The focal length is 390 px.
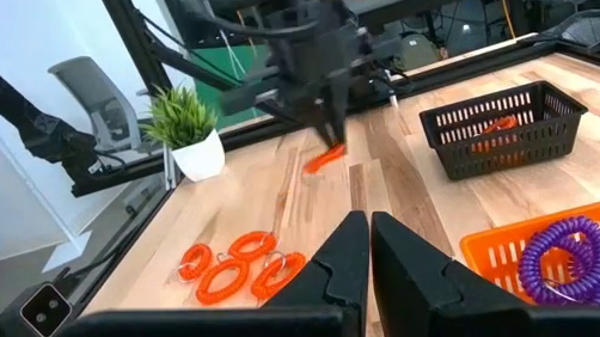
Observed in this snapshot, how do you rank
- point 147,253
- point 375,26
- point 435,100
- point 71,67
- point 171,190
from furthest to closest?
point 71,67, point 375,26, point 171,190, point 435,100, point 147,253

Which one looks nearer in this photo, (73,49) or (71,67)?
(71,67)

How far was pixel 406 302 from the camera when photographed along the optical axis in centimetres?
6.9

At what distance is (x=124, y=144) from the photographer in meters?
3.187

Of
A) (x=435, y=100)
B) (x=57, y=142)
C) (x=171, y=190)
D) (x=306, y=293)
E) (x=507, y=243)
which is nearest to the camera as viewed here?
(x=306, y=293)

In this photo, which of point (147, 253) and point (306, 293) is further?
point (147, 253)

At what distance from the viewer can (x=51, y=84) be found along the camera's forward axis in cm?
313.4

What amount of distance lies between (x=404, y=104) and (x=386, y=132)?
0.112 metres

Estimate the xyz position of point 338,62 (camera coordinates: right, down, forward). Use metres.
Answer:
(0.034, -0.091, 0.328)

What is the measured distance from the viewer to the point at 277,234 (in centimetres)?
45.9

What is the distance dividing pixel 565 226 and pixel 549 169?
0.183 m

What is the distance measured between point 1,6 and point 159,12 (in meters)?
1.228

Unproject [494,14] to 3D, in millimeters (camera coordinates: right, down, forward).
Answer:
(1458, -1154, 2745)

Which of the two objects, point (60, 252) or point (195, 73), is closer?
point (195, 73)

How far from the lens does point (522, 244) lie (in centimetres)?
24.7

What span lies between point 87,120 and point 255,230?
129.57 inches

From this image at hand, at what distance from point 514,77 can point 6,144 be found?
3267mm

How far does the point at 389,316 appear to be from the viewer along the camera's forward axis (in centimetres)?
8.2

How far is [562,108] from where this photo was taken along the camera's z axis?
394 millimetres

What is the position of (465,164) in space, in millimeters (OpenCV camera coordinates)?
(179, -4, 404)

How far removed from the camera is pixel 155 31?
29.86 inches

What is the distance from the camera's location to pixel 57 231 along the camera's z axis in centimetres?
315.1

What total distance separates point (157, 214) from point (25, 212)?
3.031 metres
